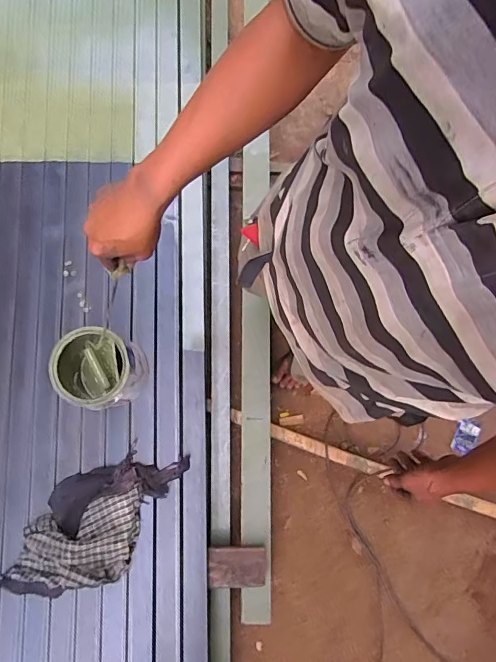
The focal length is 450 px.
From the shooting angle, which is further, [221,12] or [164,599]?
[221,12]

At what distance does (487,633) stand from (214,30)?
2.11m

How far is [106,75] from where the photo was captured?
1.32 meters

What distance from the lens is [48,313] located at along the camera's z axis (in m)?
1.17

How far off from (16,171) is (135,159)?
1.034 ft

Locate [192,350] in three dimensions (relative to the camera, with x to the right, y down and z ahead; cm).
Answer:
(-14.5, 5.0, 116.8)

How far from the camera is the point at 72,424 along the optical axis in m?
1.12

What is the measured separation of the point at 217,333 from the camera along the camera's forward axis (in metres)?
1.30

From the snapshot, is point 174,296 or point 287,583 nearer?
point 174,296

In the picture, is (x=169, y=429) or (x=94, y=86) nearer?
(x=169, y=429)

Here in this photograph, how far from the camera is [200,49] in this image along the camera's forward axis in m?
1.52

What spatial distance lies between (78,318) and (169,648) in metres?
0.86

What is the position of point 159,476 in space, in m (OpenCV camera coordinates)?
(-0.213, 0.350, 1.086)

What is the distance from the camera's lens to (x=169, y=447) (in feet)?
3.65

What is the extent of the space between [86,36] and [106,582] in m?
1.51

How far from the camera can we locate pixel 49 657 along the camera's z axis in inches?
40.87

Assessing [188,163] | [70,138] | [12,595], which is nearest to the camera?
[188,163]

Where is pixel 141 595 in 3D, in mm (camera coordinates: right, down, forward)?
(-246, 609, 1043)

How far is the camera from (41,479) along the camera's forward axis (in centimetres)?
110.1

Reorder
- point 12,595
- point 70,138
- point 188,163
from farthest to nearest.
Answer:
point 70,138
point 12,595
point 188,163

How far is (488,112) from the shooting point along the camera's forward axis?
198mm

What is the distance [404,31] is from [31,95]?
4.492ft

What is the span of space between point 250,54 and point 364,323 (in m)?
0.27
